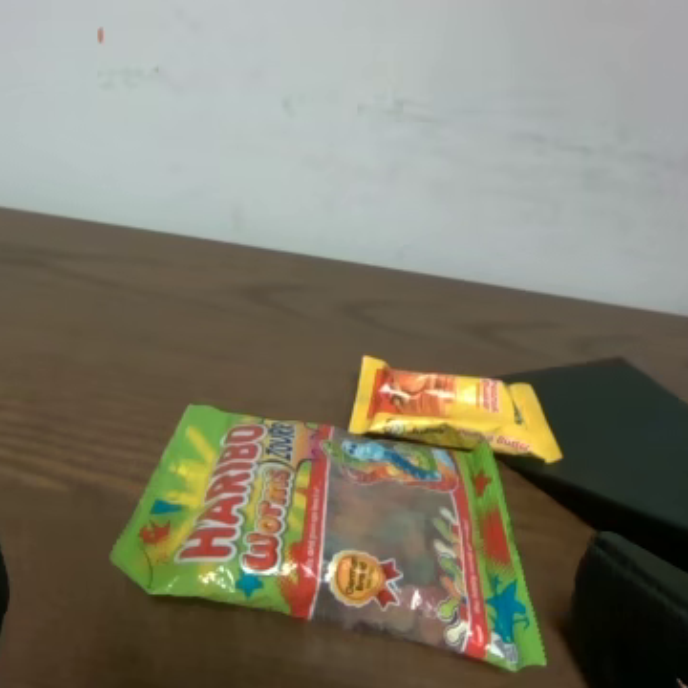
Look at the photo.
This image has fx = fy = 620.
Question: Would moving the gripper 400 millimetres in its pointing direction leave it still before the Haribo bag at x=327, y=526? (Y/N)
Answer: N

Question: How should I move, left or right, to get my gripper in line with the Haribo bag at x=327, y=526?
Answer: right

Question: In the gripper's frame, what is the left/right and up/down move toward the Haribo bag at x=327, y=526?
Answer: right by 20 millimetres / down by 135 millimetres

